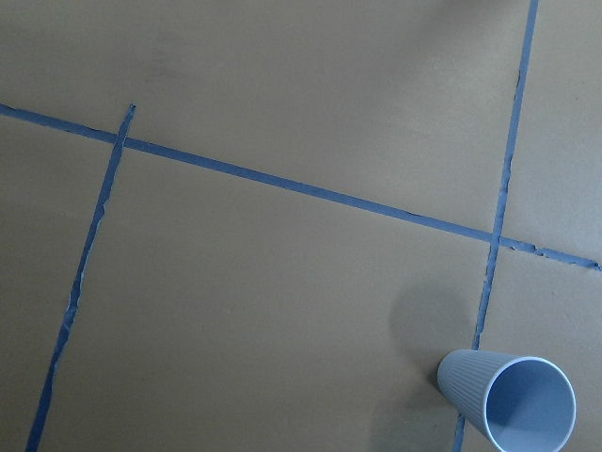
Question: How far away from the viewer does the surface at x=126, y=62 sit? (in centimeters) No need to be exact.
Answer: ~43 cm.

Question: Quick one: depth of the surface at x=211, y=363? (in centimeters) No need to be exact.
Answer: ~42 cm.

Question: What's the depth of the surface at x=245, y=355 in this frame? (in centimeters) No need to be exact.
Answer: ~42 cm.

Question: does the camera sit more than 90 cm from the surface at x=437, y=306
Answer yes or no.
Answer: No.

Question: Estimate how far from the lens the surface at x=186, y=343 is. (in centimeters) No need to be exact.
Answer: ~41 cm.

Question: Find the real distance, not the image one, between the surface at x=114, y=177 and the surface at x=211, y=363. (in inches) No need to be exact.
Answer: ~8 in.

